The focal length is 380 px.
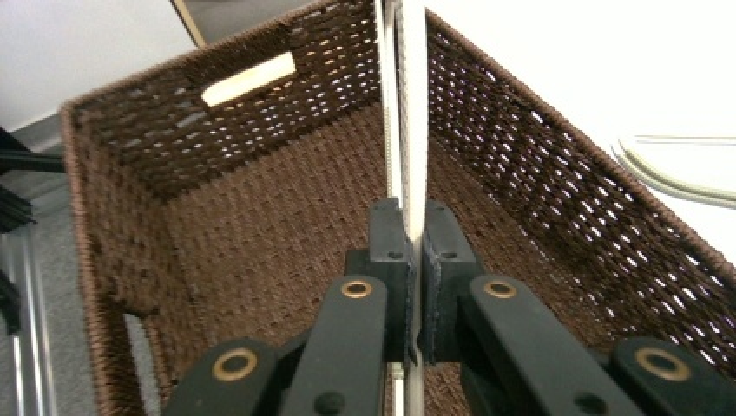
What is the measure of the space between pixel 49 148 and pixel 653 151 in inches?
62.75

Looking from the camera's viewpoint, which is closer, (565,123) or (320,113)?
(565,123)

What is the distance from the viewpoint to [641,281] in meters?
0.21

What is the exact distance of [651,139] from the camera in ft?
1.13

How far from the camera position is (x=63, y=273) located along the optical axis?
3.327 ft

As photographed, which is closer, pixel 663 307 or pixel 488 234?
pixel 663 307

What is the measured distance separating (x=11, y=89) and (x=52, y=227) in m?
0.44

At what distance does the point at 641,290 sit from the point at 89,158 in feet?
1.16

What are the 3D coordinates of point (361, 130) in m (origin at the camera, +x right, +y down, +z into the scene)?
(-0.007, -0.076, 0.371)

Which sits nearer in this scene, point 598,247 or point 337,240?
point 598,247

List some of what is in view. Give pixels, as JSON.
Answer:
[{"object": "hanger", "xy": [410, 104]}]

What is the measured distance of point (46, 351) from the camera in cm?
90.9

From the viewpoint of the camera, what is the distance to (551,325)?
2.45 inches

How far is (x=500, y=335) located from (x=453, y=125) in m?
0.28

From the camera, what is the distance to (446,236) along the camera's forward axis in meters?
0.09

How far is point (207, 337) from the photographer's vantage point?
0.29 metres

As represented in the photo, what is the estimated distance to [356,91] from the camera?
0.38 m

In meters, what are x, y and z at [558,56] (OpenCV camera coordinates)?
(0.208, -0.167, 0.411)
